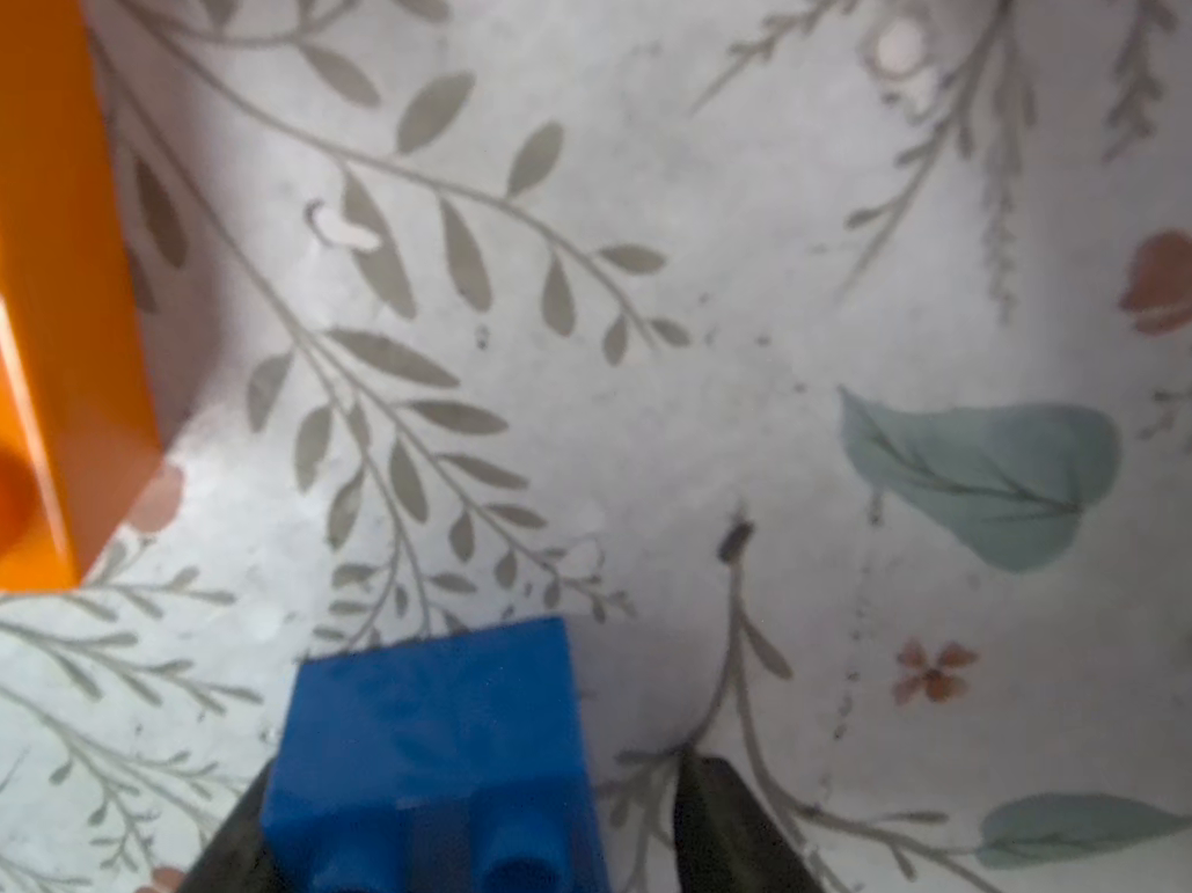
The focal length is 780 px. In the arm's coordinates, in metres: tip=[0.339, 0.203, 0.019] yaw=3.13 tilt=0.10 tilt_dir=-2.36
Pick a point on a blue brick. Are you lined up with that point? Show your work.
Blue brick: at (431, 741)
Spot straight below the gripper: (501, 772)
Error right in the picture ~ -0.007 m
Error up in the picture ~ 0.022 m
Picture right, in the arm's axes = (cos(yaw), sin(yaw)) = (cos(3.13), sin(3.13)) = (-1.000, 0.012)
Picture up, in the arm's axes = (-sin(yaw), cos(yaw)) = (-0.012, -1.000)
Move = error right * picture right + error up * picture up = -0.007 * (-1.000, 0.012) + 0.022 * (-0.012, -1.000) = (0.007, -0.022) m
Goal = tip + move = (0.339, 0.203) + (0.007, -0.022) = (0.346, 0.181) m
Distance to move = sqrt(0.007**2 + (-0.022)**2) = 0.023 m
Lined up (within 0.02 m)? 0.023 >= 0.02, so no
